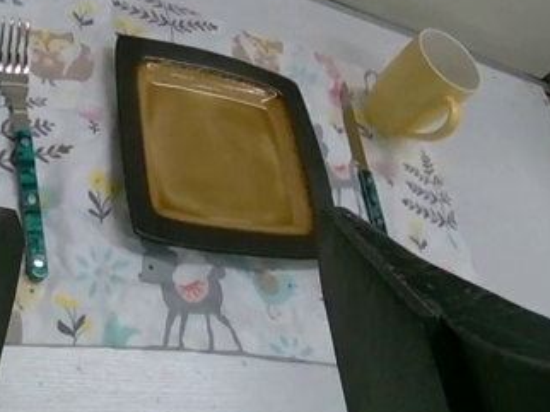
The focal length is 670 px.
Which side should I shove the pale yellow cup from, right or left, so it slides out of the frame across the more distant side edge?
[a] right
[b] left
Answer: [a] right
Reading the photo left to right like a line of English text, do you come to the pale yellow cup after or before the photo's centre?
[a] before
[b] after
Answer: [b] after
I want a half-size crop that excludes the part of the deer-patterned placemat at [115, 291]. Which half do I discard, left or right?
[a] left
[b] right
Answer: [a] left
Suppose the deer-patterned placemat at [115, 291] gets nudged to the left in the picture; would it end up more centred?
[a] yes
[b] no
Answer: [b] no
